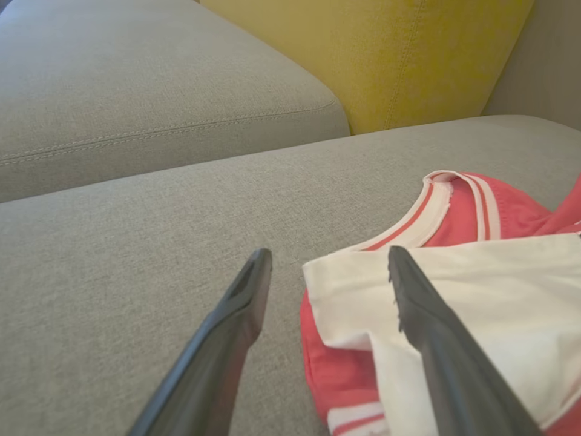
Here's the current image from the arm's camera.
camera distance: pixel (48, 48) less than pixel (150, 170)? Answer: no
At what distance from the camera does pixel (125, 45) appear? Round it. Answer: It's roughly 51 cm from the lens.
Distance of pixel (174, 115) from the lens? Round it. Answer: 40 cm, roughly.
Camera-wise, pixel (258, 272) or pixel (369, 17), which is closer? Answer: It's pixel (258, 272).
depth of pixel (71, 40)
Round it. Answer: Depth: 52 cm.
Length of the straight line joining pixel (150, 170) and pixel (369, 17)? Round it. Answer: roughly 39 cm
